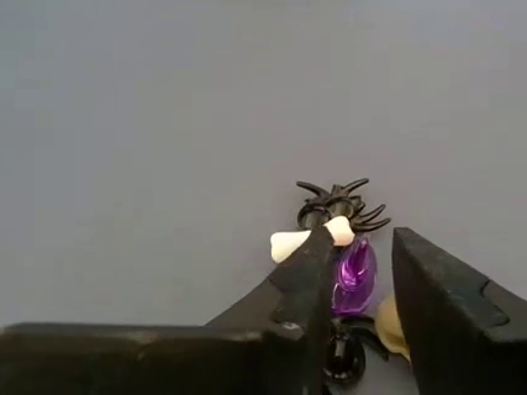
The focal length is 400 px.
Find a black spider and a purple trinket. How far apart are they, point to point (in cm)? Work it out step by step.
Black spider: pixel (336, 205), depth ≈ 12.4 cm
Purple trinket: pixel (351, 286), depth ≈ 10.9 cm
Difference across the image ≈ 2.1 cm
Depth difference = 12.4 - 10.9 = 1.5 cm
Total distance = √(difference across the image² + depth difference²) = √(2.1² + 1.5²) = 2.6 cm
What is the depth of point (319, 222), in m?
0.119
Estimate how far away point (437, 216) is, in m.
0.135
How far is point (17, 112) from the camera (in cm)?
15.1
